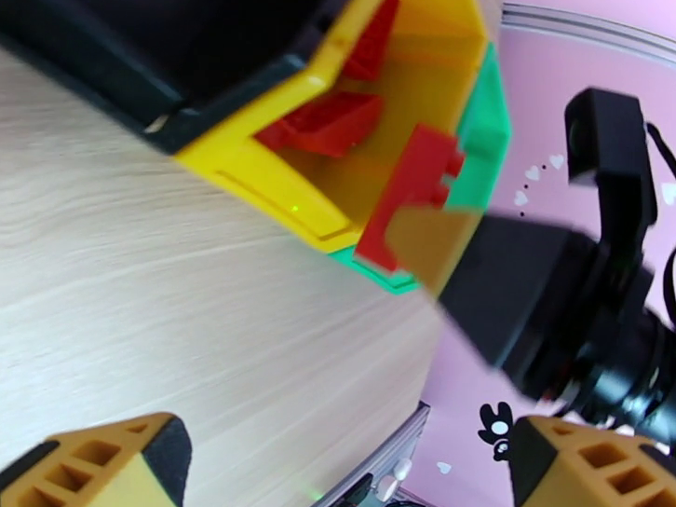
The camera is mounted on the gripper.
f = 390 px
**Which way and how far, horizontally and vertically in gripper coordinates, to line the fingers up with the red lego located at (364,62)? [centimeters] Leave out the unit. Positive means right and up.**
(+1.0, +8.4)

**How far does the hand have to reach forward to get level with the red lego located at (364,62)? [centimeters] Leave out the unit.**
18.8

